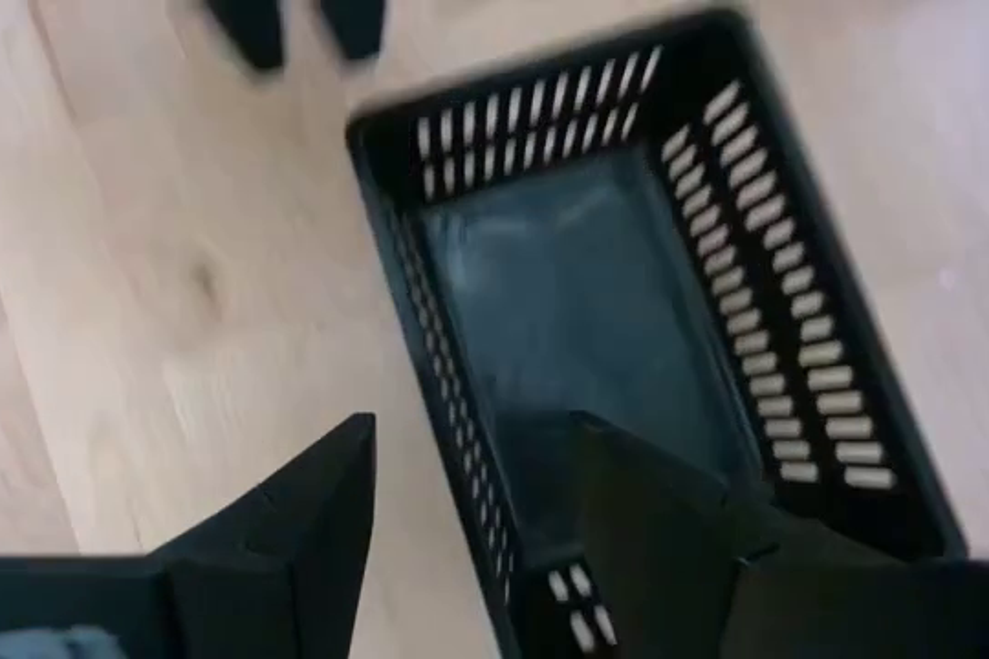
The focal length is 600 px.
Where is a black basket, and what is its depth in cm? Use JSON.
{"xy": [621, 282], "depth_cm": 20.0}
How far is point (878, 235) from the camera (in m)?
0.200
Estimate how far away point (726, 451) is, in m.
0.192
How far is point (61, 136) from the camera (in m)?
0.221
